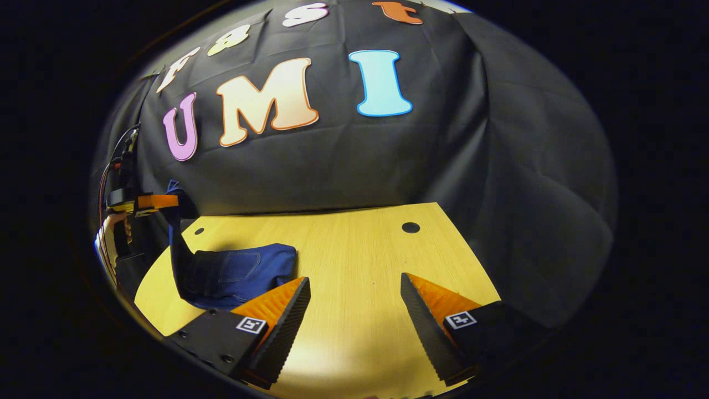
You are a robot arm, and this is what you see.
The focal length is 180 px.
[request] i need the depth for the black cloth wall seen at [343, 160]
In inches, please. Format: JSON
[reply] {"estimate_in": 23.9}
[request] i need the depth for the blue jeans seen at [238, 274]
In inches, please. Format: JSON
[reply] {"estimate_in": 14.1}
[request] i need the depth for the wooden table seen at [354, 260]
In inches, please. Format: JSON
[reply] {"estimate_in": 18.1}
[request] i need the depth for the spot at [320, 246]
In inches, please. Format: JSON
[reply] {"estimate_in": 20.7}
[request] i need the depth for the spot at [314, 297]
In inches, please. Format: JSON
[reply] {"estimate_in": 13.7}
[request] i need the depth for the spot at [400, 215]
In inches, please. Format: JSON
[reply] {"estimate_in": 26.0}
